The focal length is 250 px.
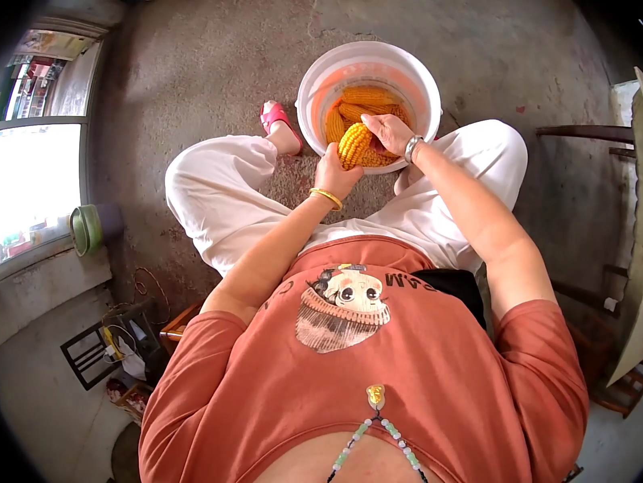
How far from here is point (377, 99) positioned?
62.1 centimetres

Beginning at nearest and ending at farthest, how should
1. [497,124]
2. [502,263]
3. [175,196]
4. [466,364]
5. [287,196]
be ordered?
[466,364], [502,263], [497,124], [175,196], [287,196]

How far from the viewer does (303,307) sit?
0.247m

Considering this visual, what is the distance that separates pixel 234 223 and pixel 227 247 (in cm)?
4.7

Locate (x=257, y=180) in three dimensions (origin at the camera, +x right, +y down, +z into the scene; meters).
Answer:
(-0.163, -0.155, 0.602)

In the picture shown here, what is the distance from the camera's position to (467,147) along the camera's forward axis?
1.166 feet

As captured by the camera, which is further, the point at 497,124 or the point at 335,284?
the point at 497,124

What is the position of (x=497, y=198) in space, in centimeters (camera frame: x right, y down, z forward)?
(25.1, -6.4, 28.6)

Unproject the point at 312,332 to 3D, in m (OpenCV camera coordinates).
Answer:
(-0.009, 0.083, 0.215)

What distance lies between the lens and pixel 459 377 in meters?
0.151

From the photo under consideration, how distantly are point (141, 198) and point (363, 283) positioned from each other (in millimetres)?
1202

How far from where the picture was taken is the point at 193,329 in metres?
0.263

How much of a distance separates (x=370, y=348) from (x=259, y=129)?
85.2 centimetres

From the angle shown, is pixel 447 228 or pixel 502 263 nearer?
pixel 502 263

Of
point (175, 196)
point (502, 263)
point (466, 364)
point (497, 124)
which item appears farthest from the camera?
point (175, 196)

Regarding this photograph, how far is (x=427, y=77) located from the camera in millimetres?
405

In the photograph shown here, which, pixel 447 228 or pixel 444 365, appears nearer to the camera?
pixel 444 365

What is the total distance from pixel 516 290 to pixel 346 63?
1.909 feet

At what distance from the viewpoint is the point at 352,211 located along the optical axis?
2.801 feet

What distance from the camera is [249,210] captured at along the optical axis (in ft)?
1.528

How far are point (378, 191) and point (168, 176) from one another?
64.4 cm

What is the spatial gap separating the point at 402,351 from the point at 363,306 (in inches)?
2.52

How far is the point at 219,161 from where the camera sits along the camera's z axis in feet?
1.525
